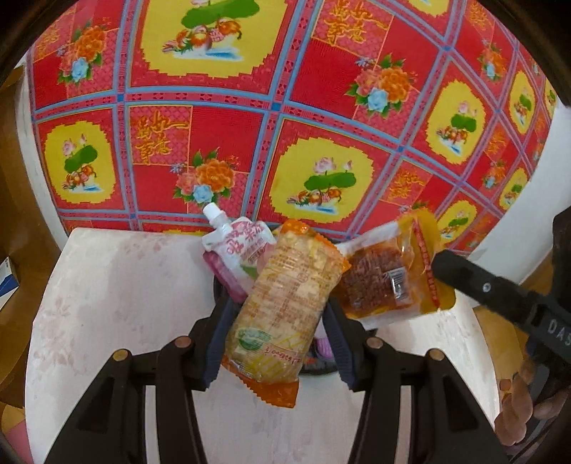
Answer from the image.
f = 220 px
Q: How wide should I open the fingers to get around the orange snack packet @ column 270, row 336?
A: 3.8 centimeters or so.
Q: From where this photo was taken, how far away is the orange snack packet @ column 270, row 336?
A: Somewhere near 9.8 centimeters.
